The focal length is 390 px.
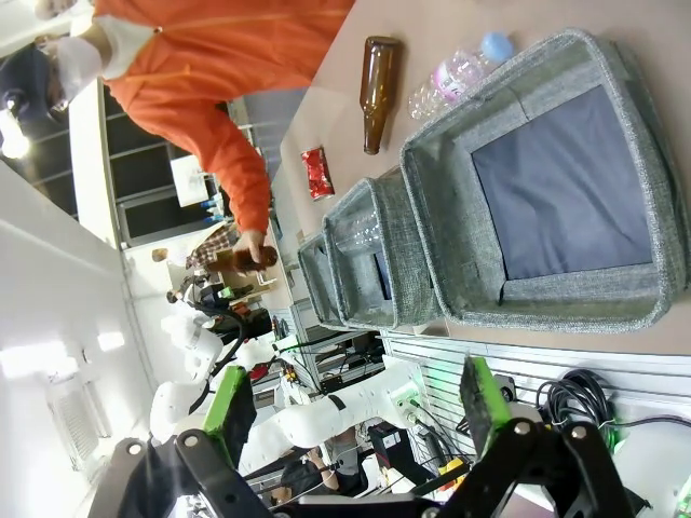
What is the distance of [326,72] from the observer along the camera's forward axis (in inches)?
29.95

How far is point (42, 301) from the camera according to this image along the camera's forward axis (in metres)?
2.354

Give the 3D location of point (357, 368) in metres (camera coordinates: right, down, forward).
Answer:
(0.082, 0.706, 2.669)

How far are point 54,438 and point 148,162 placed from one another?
467.7 cm

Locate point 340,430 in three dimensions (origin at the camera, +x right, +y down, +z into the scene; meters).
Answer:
(-0.015, 0.439, 0.994)

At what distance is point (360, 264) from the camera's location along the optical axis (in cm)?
79.5

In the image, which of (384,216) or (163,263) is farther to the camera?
(163,263)

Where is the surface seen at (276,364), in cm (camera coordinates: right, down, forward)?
(-54.8, 76.9, 301.2)

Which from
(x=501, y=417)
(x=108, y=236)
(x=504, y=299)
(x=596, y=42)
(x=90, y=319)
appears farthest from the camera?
(x=108, y=236)

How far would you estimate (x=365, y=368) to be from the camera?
2.665 m

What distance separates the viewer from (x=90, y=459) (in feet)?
7.213

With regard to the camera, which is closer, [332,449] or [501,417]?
[501,417]

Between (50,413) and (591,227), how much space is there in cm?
289.1

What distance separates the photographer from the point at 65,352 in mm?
2508

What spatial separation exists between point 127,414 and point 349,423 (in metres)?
3.519

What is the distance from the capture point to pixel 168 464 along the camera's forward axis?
94 millimetres

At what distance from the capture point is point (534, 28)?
1.007 ft

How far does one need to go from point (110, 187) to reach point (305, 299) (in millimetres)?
4564

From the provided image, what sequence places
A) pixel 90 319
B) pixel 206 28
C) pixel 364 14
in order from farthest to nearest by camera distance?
pixel 90 319
pixel 206 28
pixel 364 14

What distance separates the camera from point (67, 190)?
4725mm

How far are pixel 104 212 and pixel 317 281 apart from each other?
5.327 meters

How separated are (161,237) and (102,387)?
2987mm

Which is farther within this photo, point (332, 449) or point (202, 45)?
point (332, 449)
